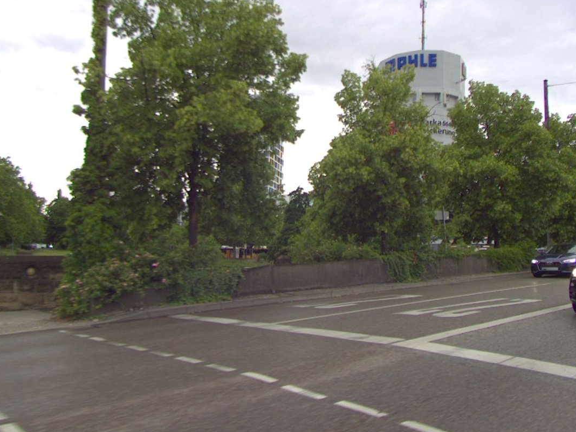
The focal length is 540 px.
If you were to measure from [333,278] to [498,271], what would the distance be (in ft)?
32.9

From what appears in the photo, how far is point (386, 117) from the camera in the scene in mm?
20443

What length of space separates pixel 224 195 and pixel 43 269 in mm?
5729

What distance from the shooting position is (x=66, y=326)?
10.4 meters

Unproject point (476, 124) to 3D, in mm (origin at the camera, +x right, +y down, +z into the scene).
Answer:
(10129, -4707, 29649)

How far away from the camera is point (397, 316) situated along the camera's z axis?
1020 centimetres

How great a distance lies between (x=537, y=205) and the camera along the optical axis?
26540mm

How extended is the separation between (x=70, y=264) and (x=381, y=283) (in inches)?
392

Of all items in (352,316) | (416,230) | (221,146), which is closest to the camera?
(352,316)

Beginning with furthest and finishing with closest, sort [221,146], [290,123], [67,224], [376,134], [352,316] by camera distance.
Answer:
[376,134], [290,123], [221,146], [67,224], [352,316]

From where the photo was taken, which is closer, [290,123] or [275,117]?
[275,117]

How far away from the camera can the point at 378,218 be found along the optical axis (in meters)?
20.3

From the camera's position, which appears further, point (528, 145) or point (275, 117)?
point (528, 145)

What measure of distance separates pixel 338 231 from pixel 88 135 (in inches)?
420

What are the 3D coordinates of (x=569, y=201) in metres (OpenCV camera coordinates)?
(16.74, -0.80, 33.02)

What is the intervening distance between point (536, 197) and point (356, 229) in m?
10.0

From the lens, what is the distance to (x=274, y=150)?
56.7 ft

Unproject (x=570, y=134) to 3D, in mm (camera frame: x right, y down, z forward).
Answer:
(18254, -5104, 36005)

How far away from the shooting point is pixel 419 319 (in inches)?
380

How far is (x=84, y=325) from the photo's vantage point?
10517 millimetres

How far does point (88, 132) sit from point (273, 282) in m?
6.31

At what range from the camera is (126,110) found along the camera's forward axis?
12.6m

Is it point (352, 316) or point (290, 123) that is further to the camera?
point (290, 123)
